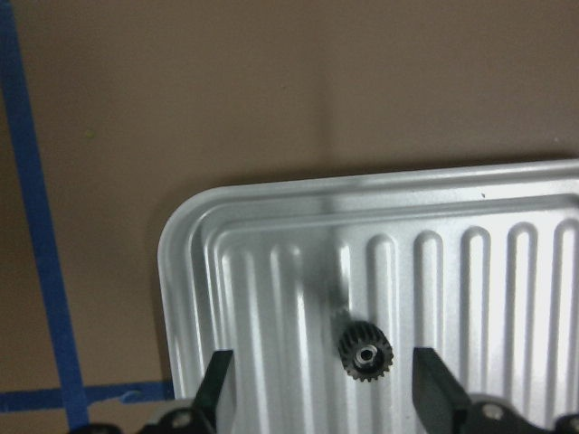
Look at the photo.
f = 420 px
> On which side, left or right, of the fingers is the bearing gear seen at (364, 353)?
right
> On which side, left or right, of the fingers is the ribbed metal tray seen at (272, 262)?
left
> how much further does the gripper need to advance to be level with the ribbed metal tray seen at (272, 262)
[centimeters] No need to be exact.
2
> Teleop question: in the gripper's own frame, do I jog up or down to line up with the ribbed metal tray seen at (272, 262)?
up
